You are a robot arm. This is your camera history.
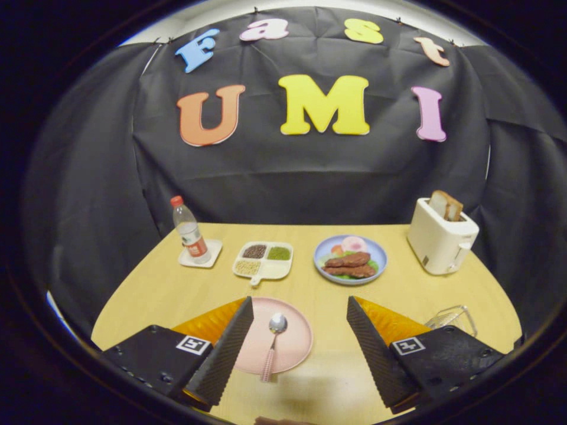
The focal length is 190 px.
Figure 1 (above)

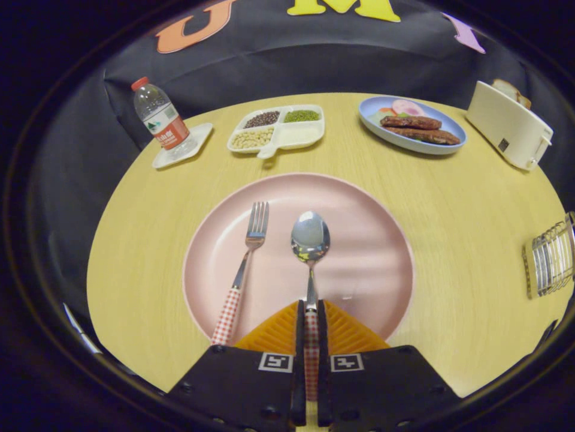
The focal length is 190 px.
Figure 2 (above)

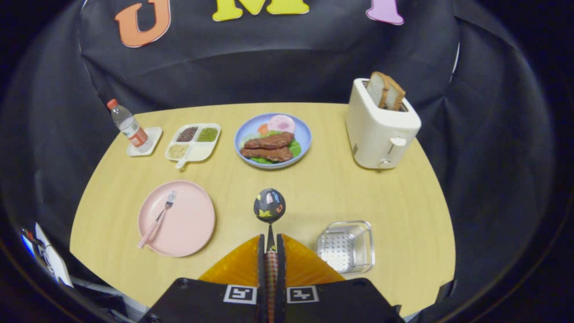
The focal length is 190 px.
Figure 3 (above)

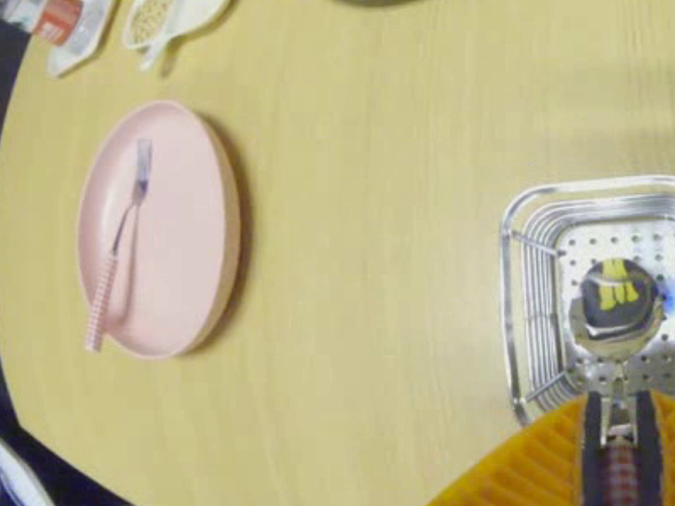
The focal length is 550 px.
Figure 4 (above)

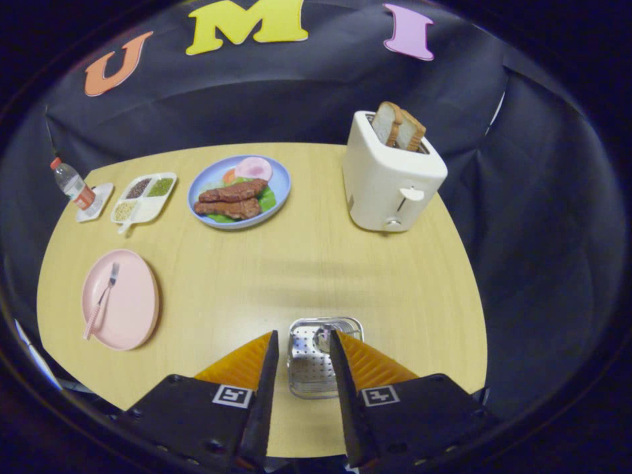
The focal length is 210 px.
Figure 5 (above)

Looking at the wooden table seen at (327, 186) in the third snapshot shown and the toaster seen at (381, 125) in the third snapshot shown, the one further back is the wooden table.
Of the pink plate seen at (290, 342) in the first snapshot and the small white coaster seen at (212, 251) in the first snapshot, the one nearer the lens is the pink plate.
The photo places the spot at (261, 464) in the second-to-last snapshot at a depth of 36.5 cm.
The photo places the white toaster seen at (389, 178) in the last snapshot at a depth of 27.1 cm.
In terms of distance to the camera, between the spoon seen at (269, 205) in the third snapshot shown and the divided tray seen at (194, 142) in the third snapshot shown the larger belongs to the divided tray.
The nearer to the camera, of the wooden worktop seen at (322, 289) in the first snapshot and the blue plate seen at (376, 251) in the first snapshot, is the wooden worktop.
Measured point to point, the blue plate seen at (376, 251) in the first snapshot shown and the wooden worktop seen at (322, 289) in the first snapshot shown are 21.2 cm apart.
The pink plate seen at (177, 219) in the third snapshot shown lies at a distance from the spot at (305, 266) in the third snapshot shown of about 37.4 cm.
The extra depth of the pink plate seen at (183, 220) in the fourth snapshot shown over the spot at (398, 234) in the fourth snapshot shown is 9.7 cm.
